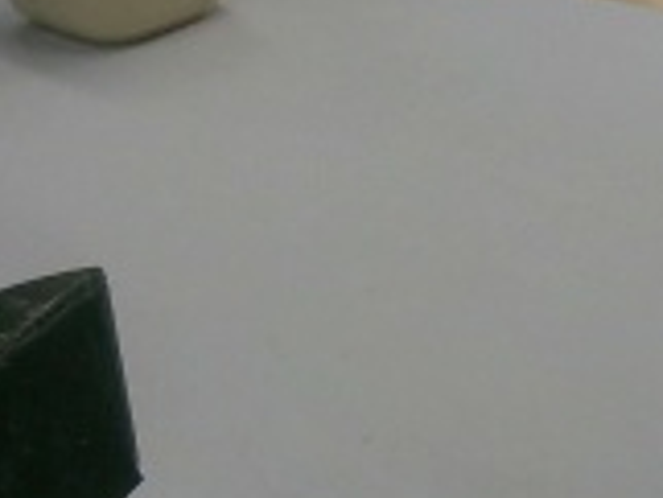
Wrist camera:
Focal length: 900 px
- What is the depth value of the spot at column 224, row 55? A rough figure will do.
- I'd say 42 centimeters.
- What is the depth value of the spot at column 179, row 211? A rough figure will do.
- I'd say 31 centimeters.
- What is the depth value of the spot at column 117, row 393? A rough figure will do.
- I'd say 9 centimeters.
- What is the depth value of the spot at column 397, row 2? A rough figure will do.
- I'd say 47 centimeters.
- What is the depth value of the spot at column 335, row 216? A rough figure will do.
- I'd say 29 centimeters.
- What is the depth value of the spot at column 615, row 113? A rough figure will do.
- I'd say 34 centimeters.
